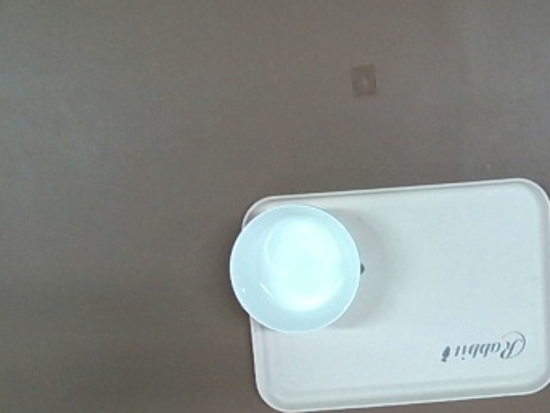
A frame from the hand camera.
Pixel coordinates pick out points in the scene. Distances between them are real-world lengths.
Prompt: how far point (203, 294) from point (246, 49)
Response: ~24.6 cm

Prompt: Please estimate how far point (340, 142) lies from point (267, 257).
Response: ~13.3 cm

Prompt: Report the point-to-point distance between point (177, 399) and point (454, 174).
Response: ~36.1 cm

